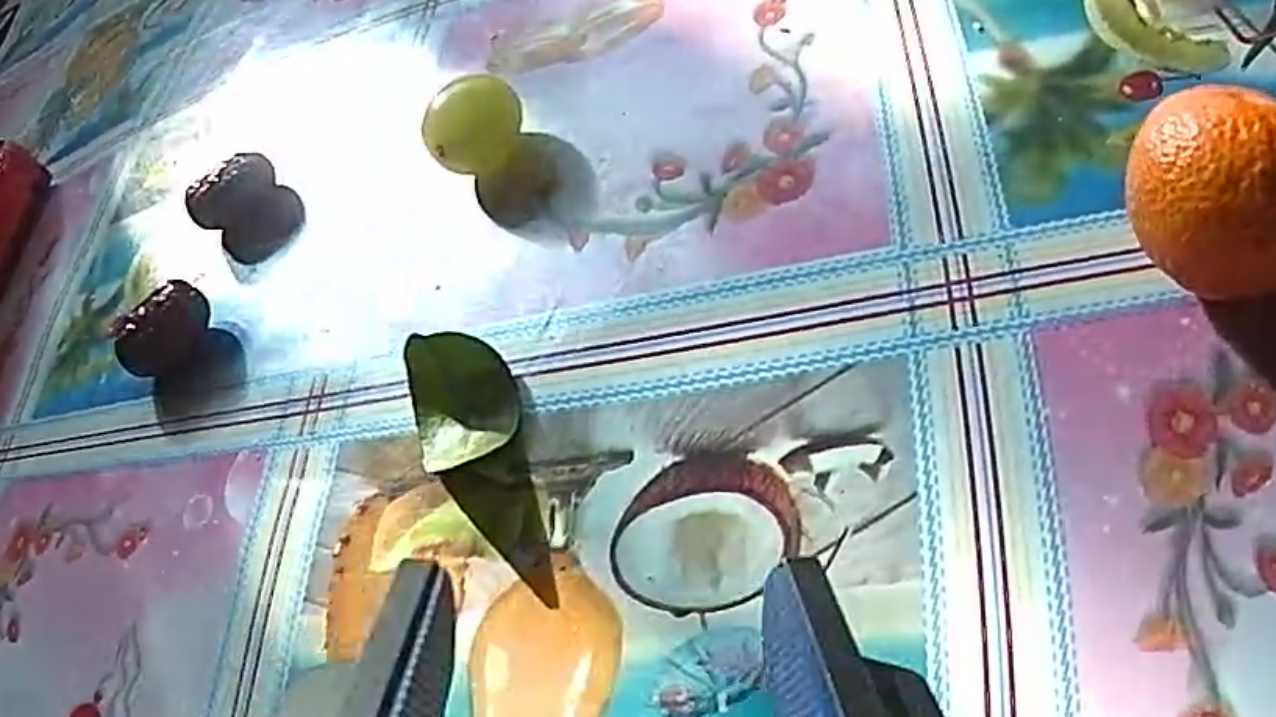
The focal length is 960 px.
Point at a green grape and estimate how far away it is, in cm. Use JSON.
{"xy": [470, 124], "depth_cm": 22.5}
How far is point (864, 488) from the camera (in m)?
0.152
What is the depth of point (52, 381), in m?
0.282
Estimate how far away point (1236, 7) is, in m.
0.167
